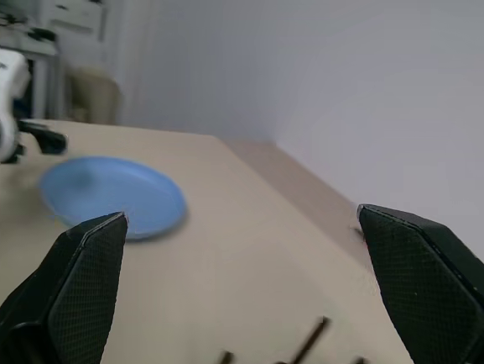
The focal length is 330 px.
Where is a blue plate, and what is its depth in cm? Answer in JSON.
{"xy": [157, 201], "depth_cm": 50.9}
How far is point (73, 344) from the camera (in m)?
0.065
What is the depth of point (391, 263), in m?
0.085
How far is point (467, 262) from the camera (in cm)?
6.6
